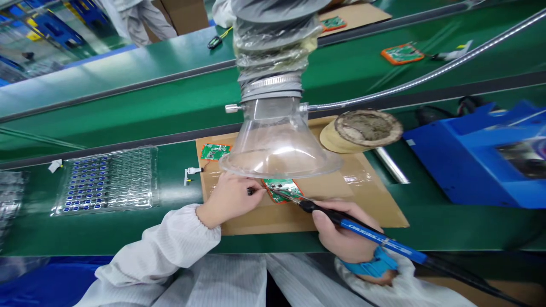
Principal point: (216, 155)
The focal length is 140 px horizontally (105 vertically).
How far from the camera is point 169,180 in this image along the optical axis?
1.217ft

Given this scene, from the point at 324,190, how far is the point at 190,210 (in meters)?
0.278

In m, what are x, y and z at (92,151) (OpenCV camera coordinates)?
(-0.439, -0.019, 0.479)

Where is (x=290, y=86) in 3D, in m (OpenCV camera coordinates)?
(0.086, -0.107, 0.157)

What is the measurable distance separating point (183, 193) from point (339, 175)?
35.9cm

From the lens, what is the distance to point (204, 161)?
0.350 m

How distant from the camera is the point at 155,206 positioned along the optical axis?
1.153 feet

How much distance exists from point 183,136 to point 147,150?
12.0 centimetres

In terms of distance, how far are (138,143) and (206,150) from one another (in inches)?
9.21

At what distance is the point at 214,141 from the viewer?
0.363 m

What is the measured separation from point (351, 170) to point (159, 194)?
0.456m

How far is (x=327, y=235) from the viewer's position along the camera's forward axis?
0.639 feet

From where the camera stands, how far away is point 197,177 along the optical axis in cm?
35.6

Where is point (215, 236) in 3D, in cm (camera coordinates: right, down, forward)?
(-0.2, 18.0, 22.8)

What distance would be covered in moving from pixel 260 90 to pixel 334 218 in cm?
25.4

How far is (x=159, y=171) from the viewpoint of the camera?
392 mm

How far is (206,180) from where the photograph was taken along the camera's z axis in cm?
33.5

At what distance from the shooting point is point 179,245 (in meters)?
0.214
